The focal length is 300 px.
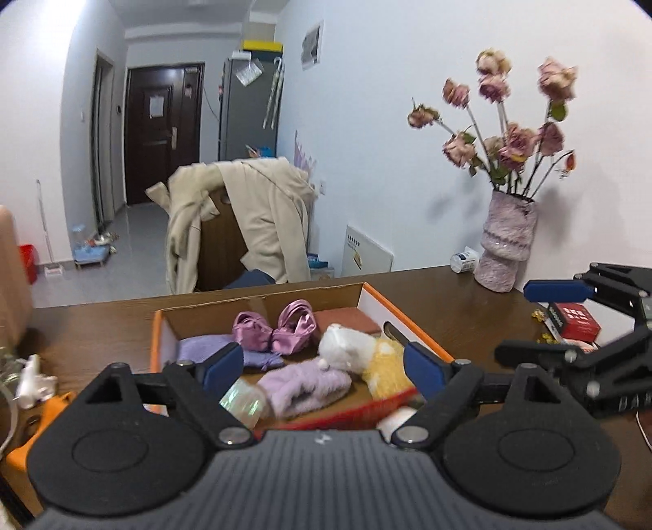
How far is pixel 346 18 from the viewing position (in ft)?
4.28

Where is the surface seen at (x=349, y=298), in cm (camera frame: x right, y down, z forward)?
(4.0, 4.4, 50.5)

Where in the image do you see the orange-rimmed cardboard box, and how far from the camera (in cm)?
(401, 322), 42.0 cm

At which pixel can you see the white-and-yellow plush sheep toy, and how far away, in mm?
(359,355), 351 mm

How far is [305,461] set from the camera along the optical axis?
49mm

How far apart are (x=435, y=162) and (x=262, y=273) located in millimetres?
706

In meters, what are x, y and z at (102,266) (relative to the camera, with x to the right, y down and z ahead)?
(-1.920, -0.044, 2.122)

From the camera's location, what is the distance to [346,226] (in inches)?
64.53

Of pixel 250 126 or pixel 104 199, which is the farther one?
pixel 104 199

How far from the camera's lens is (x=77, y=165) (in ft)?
6.60

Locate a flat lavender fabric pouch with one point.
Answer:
(203, 350)

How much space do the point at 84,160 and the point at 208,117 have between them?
6.933 feet

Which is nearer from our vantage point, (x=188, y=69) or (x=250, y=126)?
(x=250, y=126)

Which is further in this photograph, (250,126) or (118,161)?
(118,161)

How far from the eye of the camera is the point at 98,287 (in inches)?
72.85

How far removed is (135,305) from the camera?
0.49 m

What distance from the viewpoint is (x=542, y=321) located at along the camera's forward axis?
55.6cm

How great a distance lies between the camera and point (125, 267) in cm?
217.7

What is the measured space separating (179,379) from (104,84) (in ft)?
14.08

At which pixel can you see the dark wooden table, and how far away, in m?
(448,301), 0.618 m

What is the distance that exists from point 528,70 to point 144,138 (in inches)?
181.64
